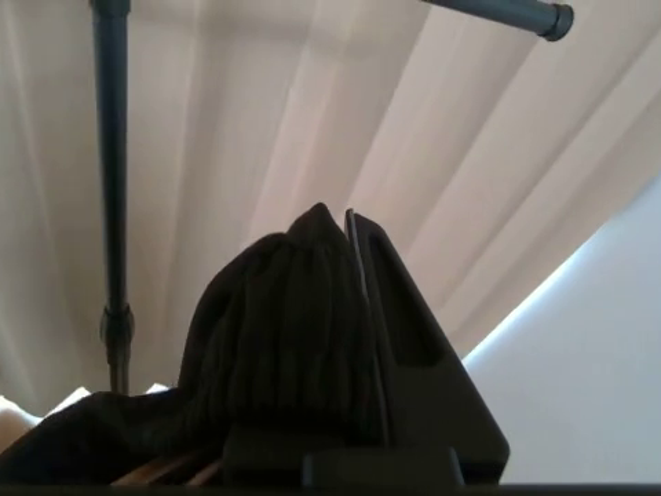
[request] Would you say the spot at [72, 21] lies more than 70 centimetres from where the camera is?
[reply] no
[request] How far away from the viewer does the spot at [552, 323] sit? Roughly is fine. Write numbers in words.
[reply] one hundred twelve centimetres
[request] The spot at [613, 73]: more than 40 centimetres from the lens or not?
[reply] yes
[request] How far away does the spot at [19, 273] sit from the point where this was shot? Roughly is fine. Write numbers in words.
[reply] seventy-two centimetres
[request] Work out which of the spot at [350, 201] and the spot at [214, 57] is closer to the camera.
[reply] the spot at [214, 57]
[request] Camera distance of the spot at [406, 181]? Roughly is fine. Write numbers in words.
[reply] seventy-eight centimetres
